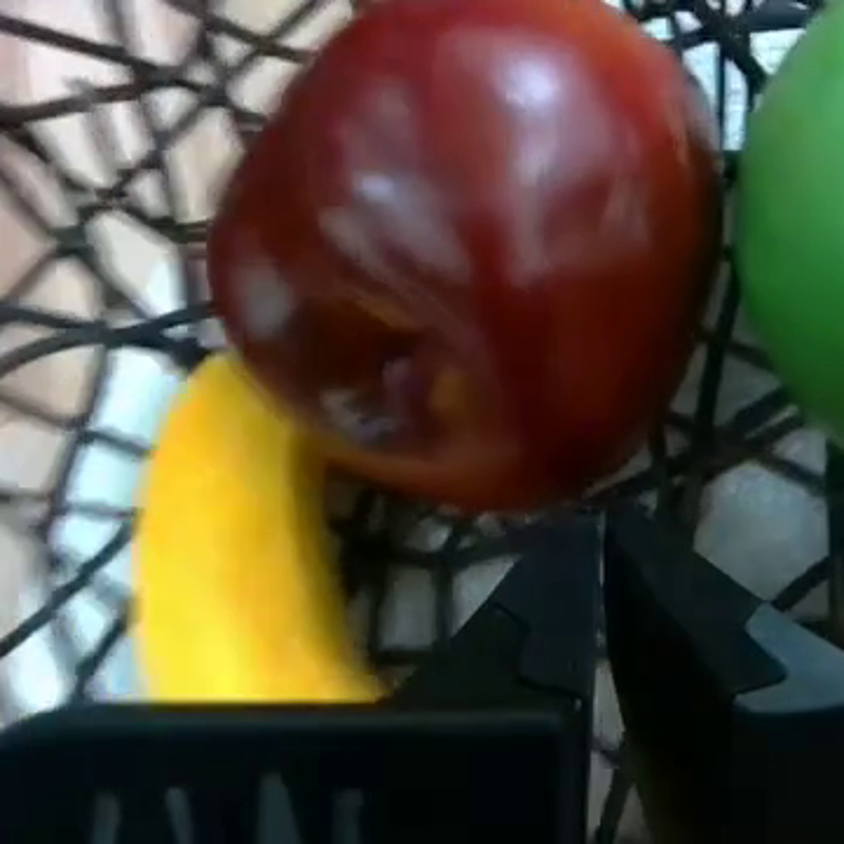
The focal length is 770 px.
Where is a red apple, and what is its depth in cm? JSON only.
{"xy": [463, 249], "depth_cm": 10.5}
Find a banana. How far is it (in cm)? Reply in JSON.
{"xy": [244, 641], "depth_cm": 12.5}
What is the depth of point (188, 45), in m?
0.239
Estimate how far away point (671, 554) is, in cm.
8.8
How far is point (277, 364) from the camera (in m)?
0.120
